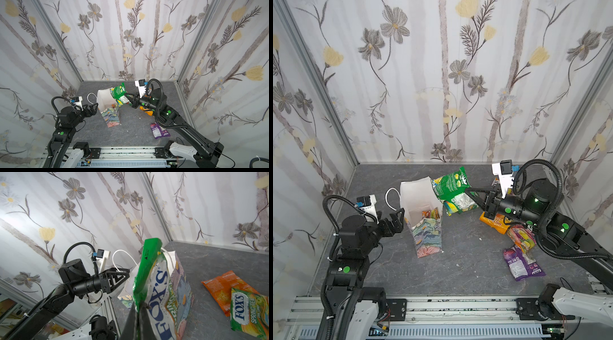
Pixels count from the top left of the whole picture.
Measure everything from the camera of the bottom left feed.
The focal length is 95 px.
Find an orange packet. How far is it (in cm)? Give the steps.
Position in the image: (223, 288)
Endpoints: (214, 299), (241, 279)
Span in the image = √((241 - 214)² + (299 - 279)²) = 34 px
Physical span ≈ 12.4 cm
Depth = focal length × physical span / span in the image = 95 × 12.4 / 34 = 34.6 cm
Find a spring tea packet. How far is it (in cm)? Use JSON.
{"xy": [247, 306], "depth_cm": 30.2}
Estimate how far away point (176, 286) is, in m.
0.278
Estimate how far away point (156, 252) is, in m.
0.098
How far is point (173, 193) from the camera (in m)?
0.629
